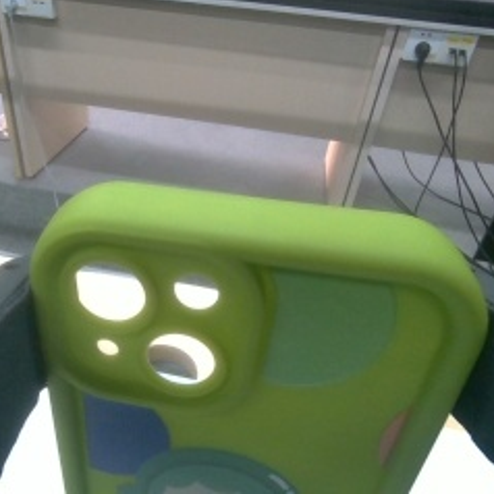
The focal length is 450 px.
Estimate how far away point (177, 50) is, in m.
1.369
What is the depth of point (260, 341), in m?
0.077
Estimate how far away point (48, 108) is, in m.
1.745
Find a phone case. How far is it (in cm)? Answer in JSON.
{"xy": [264, 324], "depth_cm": 7.7}
